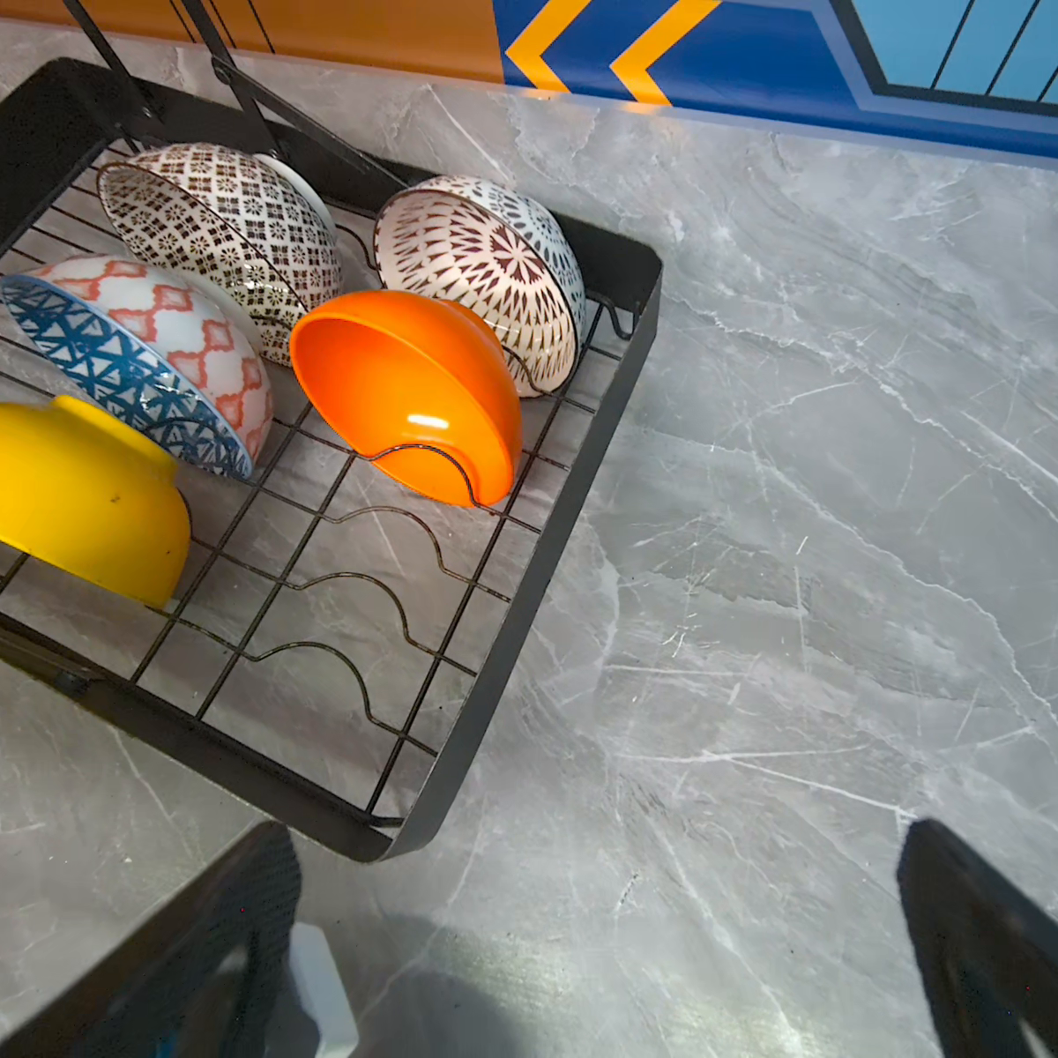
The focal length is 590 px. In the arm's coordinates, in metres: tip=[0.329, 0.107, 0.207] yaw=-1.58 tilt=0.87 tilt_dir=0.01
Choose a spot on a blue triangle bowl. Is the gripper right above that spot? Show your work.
Blue triangle bowl: at (148, 367)
Where the gripper would land: (621, 811)
Error right in the image ≈ -0.197 m
Error up in the image ≈ 0.158 m
Image right, in the arm's axes = (cos(yaw), sin(yaw)) = (cos(-1.58), sin(-1.58)) = (-0.009, -1.000)
Image up, in the arm's axes = (-sin(yaw), cos(yaw)) = (1.000, -0.009)
Move = error right · image right + error up · image up = -0.197 · (-0.009, -1.000) + 0.158 · (1.000, -0.009) = (0.160, 0.196) m
New position = tip + move = (0.329, 0.107) + (0.160, 0.196) = (0.489, 0.303) m
Length of the move = √(0.160² + 0.196²) = 0.253 m
Lined up (within 0.02 m)? 0.253 ≥ 0.02, so no
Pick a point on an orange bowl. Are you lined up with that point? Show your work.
Orange bowl: at (413, 393)
Where the gripper would land: (621, 811)
Error right in the image ≈ -0.104 m
Error up in the image ≈ 0.177 m
Image right, in the arm's axes = (cos(yaw), sin(yaw)) = (cos(-1.58), sin(-1.58)) = (-0.009, -1.000)
Image up, in the arm's axes = (-sin(yaw), cos(yaw)) = (1.000, -0.009)
Move = error right · image right + error up · image up = -0.104 · (-0.009, -1.000) + 0.177 · (1.000, -0.009) = (0.178, 0.102) m
New position = tip + move = (0.329, 0.107) + (0.178, 0.102) = (0.507, 0.209) m
Length of the move = √(0.178² + 0.102²) = 0.205 m
Lined up (within 0.02 m)? 0.205 ≥ 0.02, so no
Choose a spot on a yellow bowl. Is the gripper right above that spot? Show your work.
Yellow bowl: at (37, 494)
Where the gripper would land: (621, 811)
Error right in the image ≈ -0.224 m
Error up in the image ≈ 0.103 m
Image right, in the arm's axes = (cos(yaw), sin(yaw)) = (cos(-1.58), sin(-1.58)) = (-0.009, -1.000)
Image up, in the arm's axes = (-sin(yaw), cos(yaw)) = (1.000, -0.009)
Move = error right · image right + error up · image up = -0.224 · (-0.009, -1.000) + 0.103 · (1.000, -0.009) = (0.105, 0.223) m
New position = tip + move = (0.329, 0.107) + (0.105, 0.223) = (0.434, 0.330) m
Length of the move = √(0.105² + 0.223²) = 0.246 m
Lined up (within 0.02 m)? 0.246 ≥ 0.02, so no
